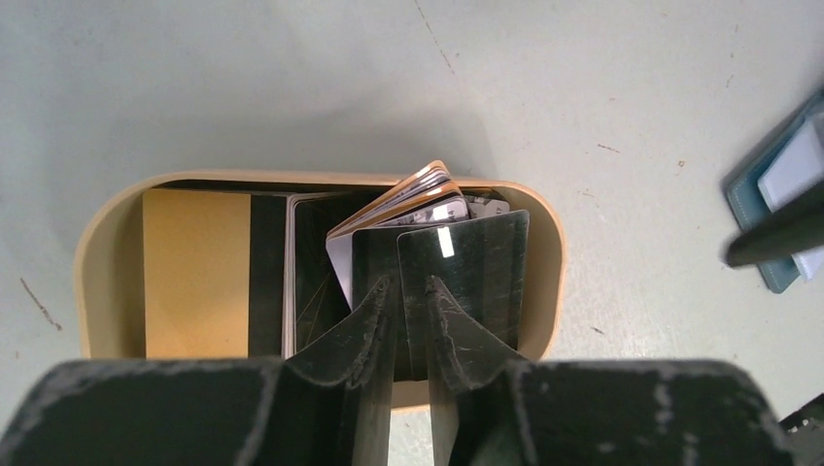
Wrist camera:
(1) The dark grey card at (470, 251), relative to the gripper: left side or right side? Reply in plain English.
Solution: To center on the dark grey card at (470, 251), the arm must translate right.
(2) the depth at the dark grey card at (470, 251)? Reply in plain English.
Solution: From the lens, the dark grey card at (470, 251) is about 159 mm away.
